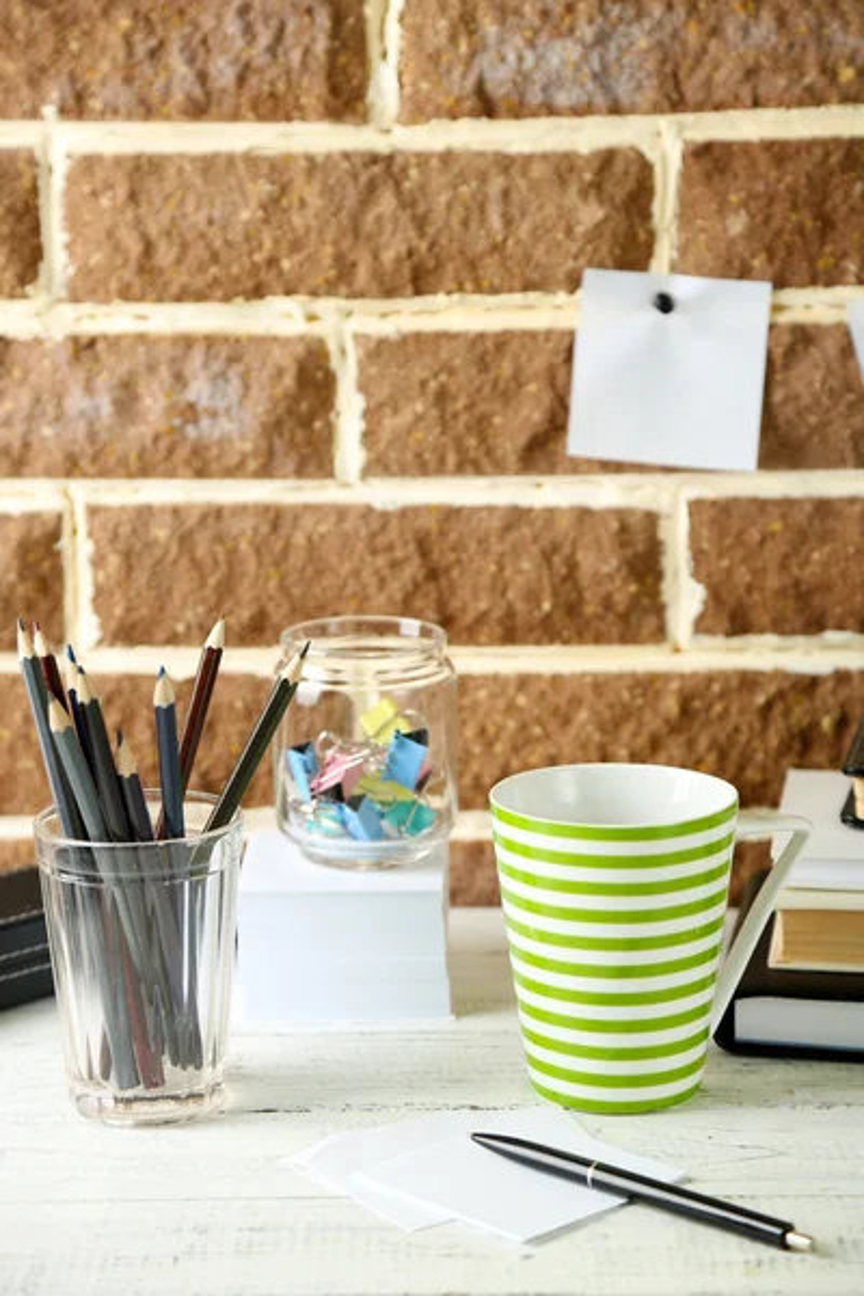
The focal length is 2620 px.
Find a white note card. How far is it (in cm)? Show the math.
Pixel: (508, 1182)
Edge pixels: (353, 1178), (681, 1178)
Apparent span = 681 - 353 = 328 px
Real span ≈ 9.8 cm
Distance = focal length · real span / apparent span = 2620 · 9.8 / 328 = 78.3 cm
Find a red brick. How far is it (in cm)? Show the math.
Pixel: (353, 223)
Edge pixels: (68, 227), (646, 214)
Apparent span = √((646 - 68)² + (227 - 214)²) = 578 px
Real span ≈ 22.2 cm
Distance = focal length · real span / apparent span = 2620 · 22.2 / 578 = 100.6 cm
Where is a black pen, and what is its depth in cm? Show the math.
Pixel: (644, 1191)
Edge pixels: (471, 1135), (808, 1243)
Apparent span = √((808 - 471)² + (1243 - 1135)²) = 354 px
Real span ≈ 10.5 cm
Distance = focal length · real span / apparent span = 2620 · 10.5 / 354 = 77.7 cm
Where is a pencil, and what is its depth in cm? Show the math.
Pixel: (96, 837)
Edge pixels: (52, 698), (130, 1087)
Apparent span = √((130 - 52)² + (1087 - 698)²) = 397 px
Real span ≈ 12.5 cm
Distance = focal length · real span / apparent span = 2620 · 12.5 / 397 = 82.5 cm
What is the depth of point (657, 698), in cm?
103.2
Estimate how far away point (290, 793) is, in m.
0.95
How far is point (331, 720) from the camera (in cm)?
95.9
